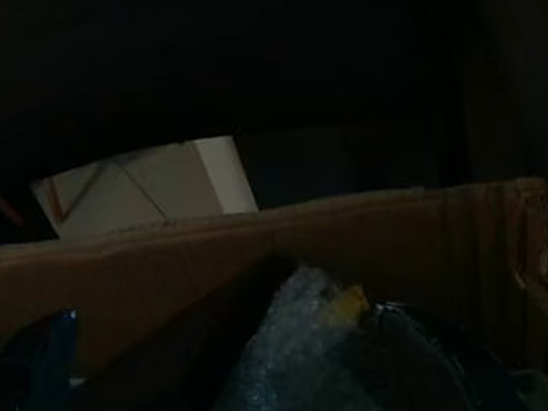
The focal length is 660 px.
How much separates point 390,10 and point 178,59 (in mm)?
147

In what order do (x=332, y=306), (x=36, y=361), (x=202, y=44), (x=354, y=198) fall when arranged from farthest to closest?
(x=202, y=44) > (x=354, y=198) > (x=332, y=306) > (x=36, y=361)

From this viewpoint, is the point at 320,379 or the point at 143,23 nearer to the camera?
the point at 320,379

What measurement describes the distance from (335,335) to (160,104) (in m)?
0.254

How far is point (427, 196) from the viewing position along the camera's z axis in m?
0.373

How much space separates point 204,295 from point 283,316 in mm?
112

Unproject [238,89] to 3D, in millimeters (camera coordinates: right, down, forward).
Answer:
(-26, -82, 480)

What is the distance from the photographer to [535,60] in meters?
0.475

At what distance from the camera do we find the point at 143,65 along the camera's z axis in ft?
1.595

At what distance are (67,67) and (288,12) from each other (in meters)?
0.170

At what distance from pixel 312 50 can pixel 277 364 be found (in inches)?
9.37

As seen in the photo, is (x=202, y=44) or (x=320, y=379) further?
(x=202, y=44)

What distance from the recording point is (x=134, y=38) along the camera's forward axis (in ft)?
1.582

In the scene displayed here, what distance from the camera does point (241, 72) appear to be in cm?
47.6

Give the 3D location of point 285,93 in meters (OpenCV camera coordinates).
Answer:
(0.007, -0.078, 0.474)

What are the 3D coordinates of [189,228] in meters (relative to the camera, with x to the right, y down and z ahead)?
(-0.051, 0.014, 0.399)

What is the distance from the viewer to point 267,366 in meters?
0.302

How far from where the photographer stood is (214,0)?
0.466m

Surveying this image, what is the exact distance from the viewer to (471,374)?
0.087 meters

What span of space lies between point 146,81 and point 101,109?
0.141 ft

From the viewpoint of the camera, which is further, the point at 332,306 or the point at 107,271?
the point at 107,271

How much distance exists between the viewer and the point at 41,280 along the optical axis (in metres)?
0.427

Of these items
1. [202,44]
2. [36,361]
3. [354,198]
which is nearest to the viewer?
[36,361]
